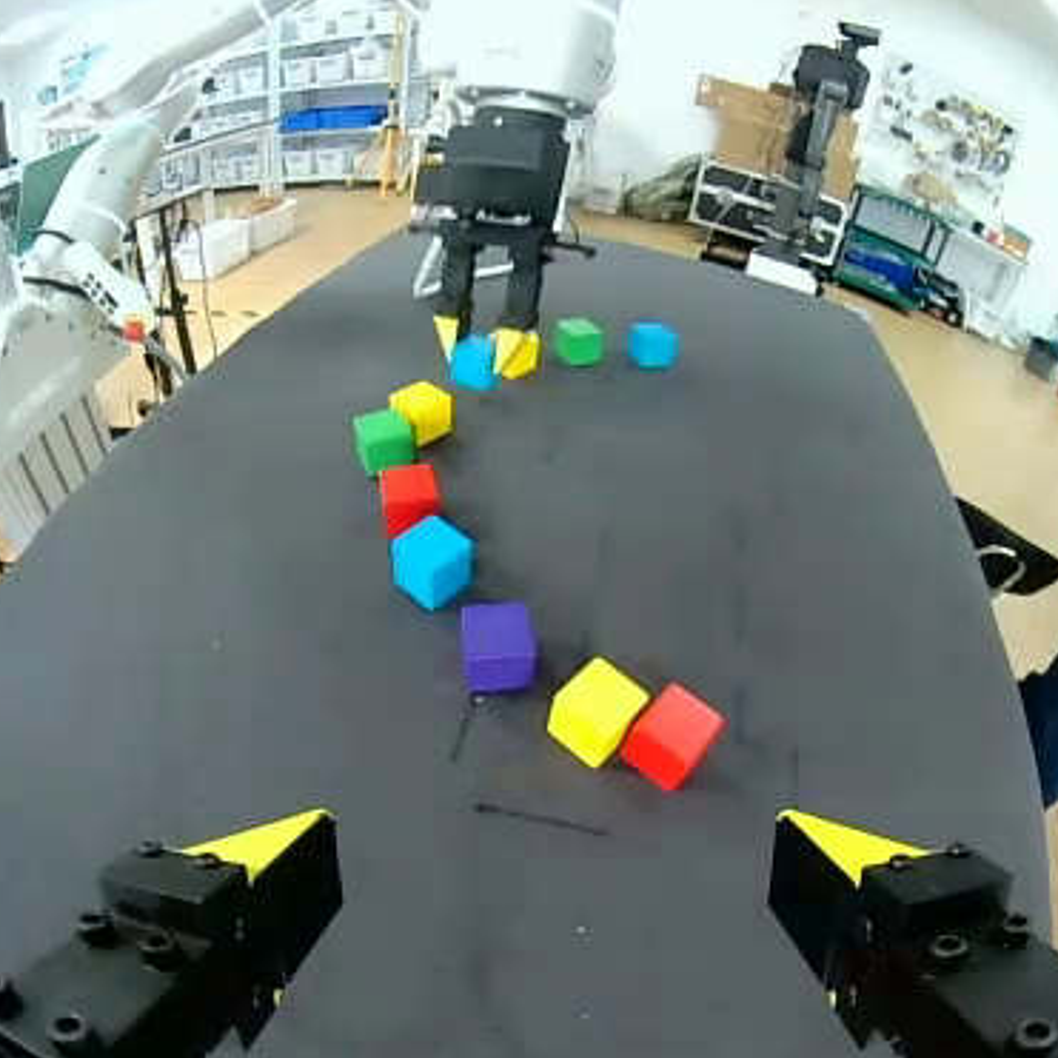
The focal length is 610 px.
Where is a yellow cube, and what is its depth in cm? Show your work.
Pixel: (594, 708)
Edges: (566, 748), (622, 673)
Span in pixels = sqrt((622 - 566)^2 + (748 - 673)^2) = 94 px
True span ≈ 4.2 cm
Distance from the camera = focal length * true span / span in pixels = 610 * 4.2 / 94 = 27.3 cm
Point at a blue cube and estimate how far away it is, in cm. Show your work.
Pixel: (429, 551)
Edges: (404, 534), (461, 591)
Span in pixels = sqrt((461 - 404)^2 + (591 - 534)^2) = 81 px
True span ≈ 4.1 cm
Distance from the camera = focal length * true span / span in pixels = 610 * 4.1 / 81 = 30.9 cm
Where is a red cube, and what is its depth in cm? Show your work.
Pixel: (663, 745)
Edges: (642, 774), (699, 698)
Span in pixels = sqrt((699 - 642)^2 + (774 - 698)^2) = 95 px
True span ≈ 4.1 cm
Distance from the camera = focal length * true span / span in pixels = 610 * 4.1 / 95 = 26.3 cm
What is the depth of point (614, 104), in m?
2.879
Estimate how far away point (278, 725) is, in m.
0.251
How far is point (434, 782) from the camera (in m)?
0.249
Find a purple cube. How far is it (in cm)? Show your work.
Pixel: (497, 628)
Edges: (500, 605), (500, 691)
Span in pixels = 691 - 605 = 86 px
True span ≈ 3.9 cm
Distance from the camera = focal length * true span / span in pixels = 610 * 3.9 / 86 = 27.7 cm
